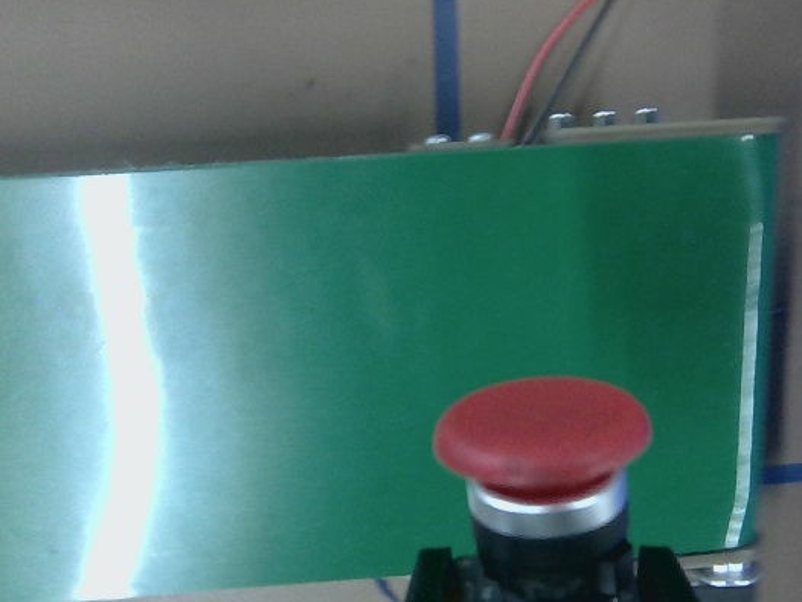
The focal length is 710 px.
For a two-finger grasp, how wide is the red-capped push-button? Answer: 42 mm
